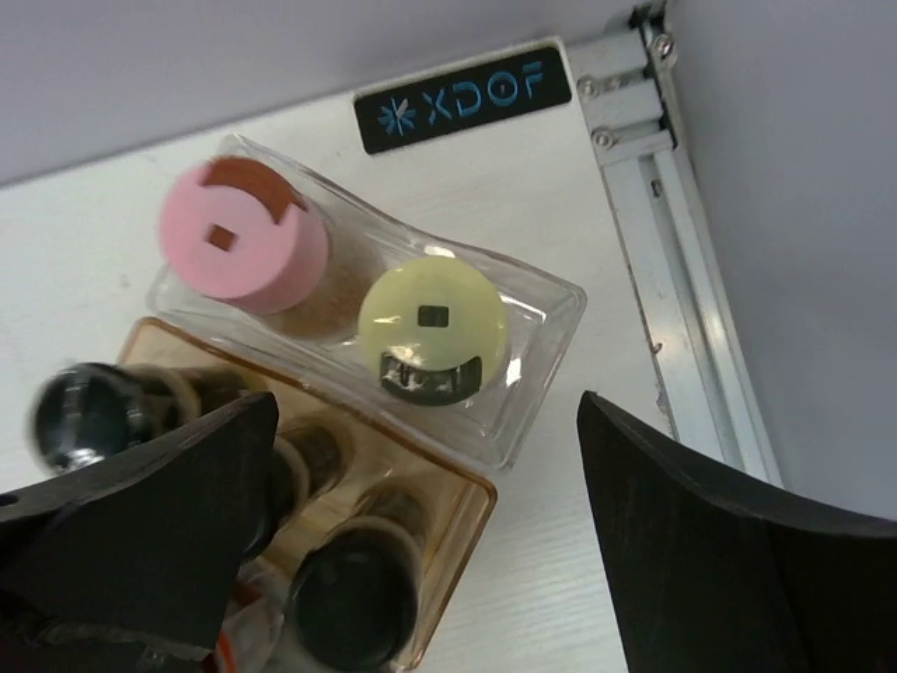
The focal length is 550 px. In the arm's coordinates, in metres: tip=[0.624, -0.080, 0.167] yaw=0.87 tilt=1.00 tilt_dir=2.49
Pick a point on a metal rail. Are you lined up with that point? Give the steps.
Metal rail: at (688, 281)
Spot straight below the gripper: (434, 406)
Error right in the picture: about 0.126 m
Error up in the picture: about 0.070 m
Picture right, in the arm's axes = (cos(yaw), sin(yaw)) = (cos(0.87), sin(0.87)) = (0.645, 0.764)
Picture up, in the arm's axes = (-sin(yaw), cos(yaw)) = (-0.764, 0.645)
Move = error right * picture right + error up * picture up = 0.126 * (0.645, 0.764) + 0.070 * (-0.764, 0.645) = (0.028, 0.141) m
Target = tip + move = (0.624, -0.080) + (0.028, 0.141) = (0.652, 0.061) m
Distance to move = sqrt(0.028^2 + 0.141^2) = 0.144 m
Lined up (within 0.02 m)? 0.144 >= 0.02, so no
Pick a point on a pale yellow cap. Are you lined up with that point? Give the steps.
Pale yellow cap: at (432, 325)
Spot straight below the gripper: (434, 406)
Error right in the picture: about 0.000 m
Error up in the picture: about 0.025 m
Picture right, in the arm's axes = (cos(yaw), sin(yaw)) = (cos(0.87), sin(0.87)) = (0.645, 0.764)
Picture up, in the arm's axes = (-sin(yaw), cos(yaw)) = (-0.764, 0.645)
Move = error right * picture right + error up * picture up = 0.000 * (0.645, 0.764) + 0.025 * (-0.764, 0.645) = (-0.019, 0.016) m
Target = tip + move = (0.624, -0.080) + (-0.019, 0.016) = (0.605, -0.064) m
Distance to move = sqrt((-0.019)^2 + 0.016^2) = 0.025 m
Lined up (within 0.02 m)? 0.025 >= 0.02, so no
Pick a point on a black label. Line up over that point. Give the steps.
Black label: at (463, 97)
Spot straight below the gripper: (434, 406)
Error right in the picture: about 0.003 m
Error up in the picture: about 0.164 m
Picture right, in the arm's axes = (cos(yaw), sin(yaw)) = (cos(0.87), sin(0.87)) = (0.645, 0.764)
Picture up, in the arm's axes = (-sin(yaw), cos(yaw)) = (-0.764, 0.645)
Move = error right * picture right + error up * picture up = 0.003 * (0.645, 0.764) + 0.164 * (-0.764, 0.645) = (-0.123, 0.108) m
Target = tip + move = (0.624, -0.080) + (-0.123, 0.108) = (0.501, 0.028) m
Distance to move = sqrt((-0.123)^2 + 0.108^2) = 0.164 m
Lined up already (within 0.02 m)? 0.164 >= 0.02, so no
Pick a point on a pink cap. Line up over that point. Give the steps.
Pink cap: at (241, 248)
Spot straight below the gripper: (434, 406)
Error right in the picture: about -0.064 m
Error up in the picture: about 0.052 m
Picture right, in the arm's axes = (cos(yaw), sin(yaw)) = (cos(0.87), sin(0.87)) = (0.645, 0.764)
Picture up, in the arm's axes = (-sin(yaw), cos(yaw)) = (-0.764, 0.645)
Move = error right * picture right + error up * picture up = -0.064 * (0.645, 0.764) + 0.052 * (-0.764, 0.645) = (-0.081, -0.015) m
Target = tip + move = (0.624, -0.080) + (-0.081, -0.015) = (0.543, -0.095) m
Distance to move = sqrt((-0.081)^2 + (-0.015)^2) = 0.082 m
Lined up already (within 0.02 m)? 0.082 >= 0.02, so no
